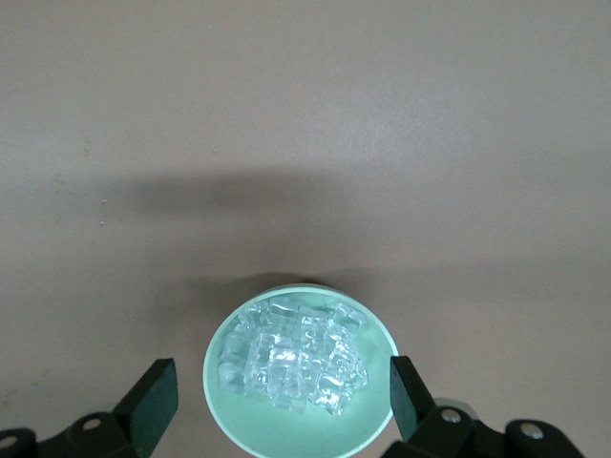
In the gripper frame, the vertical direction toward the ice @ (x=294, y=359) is down.
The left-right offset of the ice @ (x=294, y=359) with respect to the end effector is 0.2 centimeters right.
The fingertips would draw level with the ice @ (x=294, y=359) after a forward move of 11.3 centimeters.
